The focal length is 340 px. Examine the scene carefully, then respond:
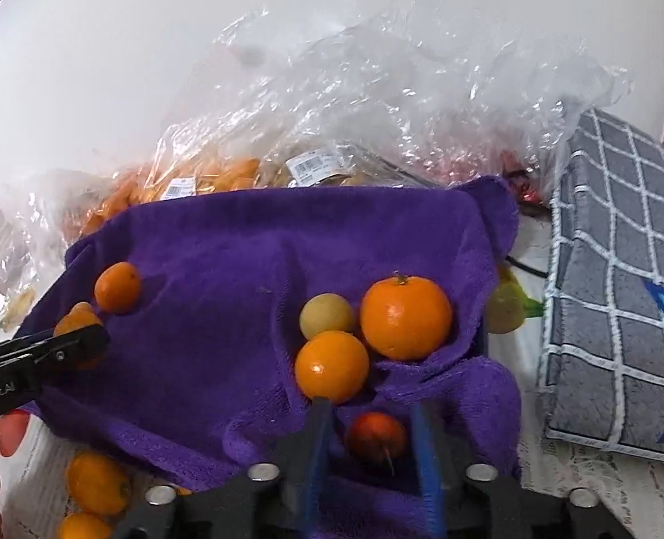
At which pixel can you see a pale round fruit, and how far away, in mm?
(327,315), 162 mm

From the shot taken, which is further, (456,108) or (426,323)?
(456,108)

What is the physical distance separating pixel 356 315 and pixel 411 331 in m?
0.050

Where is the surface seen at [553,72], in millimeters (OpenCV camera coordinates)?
(150, -151, 179)

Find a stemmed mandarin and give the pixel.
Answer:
(405,318)

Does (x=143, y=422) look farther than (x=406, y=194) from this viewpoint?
No

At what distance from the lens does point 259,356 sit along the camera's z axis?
174mm

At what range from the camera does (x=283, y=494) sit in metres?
0.066

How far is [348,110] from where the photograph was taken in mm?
302

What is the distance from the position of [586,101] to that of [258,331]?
294 millimetres

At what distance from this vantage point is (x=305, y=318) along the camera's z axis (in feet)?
0.552

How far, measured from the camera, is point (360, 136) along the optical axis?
0.286 meters

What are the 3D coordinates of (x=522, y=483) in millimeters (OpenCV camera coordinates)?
(76, 86, 103)

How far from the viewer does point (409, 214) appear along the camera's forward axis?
0.755 ft

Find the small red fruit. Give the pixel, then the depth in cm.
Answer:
[376, 436], 11.0 cm

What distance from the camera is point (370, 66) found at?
0.286 m

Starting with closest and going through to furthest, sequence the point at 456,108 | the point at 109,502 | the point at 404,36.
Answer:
the point at 109,502, the point at 404,36, the point at 456,108

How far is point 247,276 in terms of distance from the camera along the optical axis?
233 millimetres

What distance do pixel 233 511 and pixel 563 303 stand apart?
0.174 m

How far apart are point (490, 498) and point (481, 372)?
64mm
